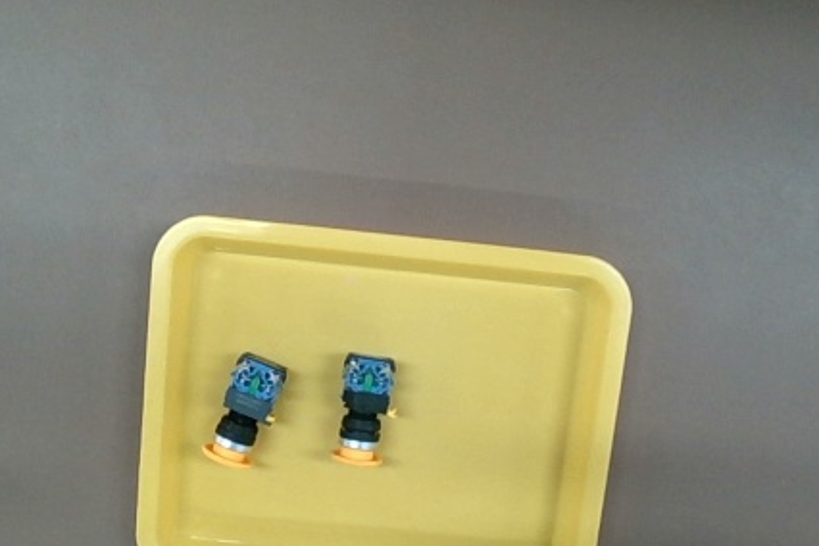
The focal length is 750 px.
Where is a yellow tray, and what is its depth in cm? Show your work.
Pixel: (506, 339)
Edges: (144, 395), (611, 441)
Span in pixels = √((611 − 144)² + (441 − 395)²) = 469 px
True span ≈ 33.9 cm
Distance = focal length × true span / span in pixels = 750 × 33.9 / 469 = 54.2 cm
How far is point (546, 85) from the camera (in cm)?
52.7
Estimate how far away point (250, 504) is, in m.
0.565
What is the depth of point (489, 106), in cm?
52.8
